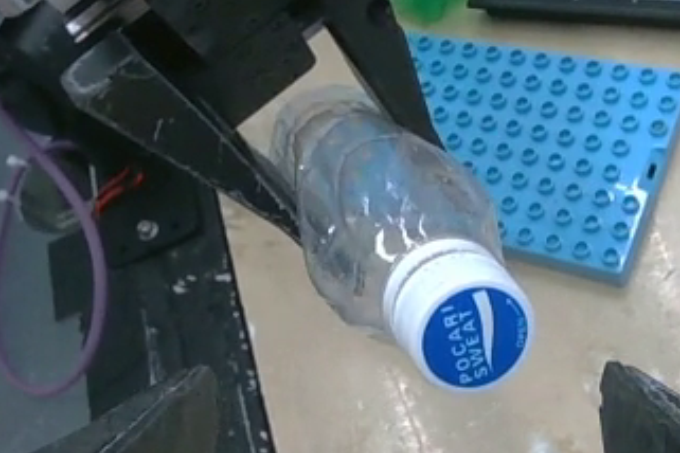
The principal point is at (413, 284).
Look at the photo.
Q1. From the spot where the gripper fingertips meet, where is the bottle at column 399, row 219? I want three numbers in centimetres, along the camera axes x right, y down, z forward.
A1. [-0.2, -3.4, 6.3]

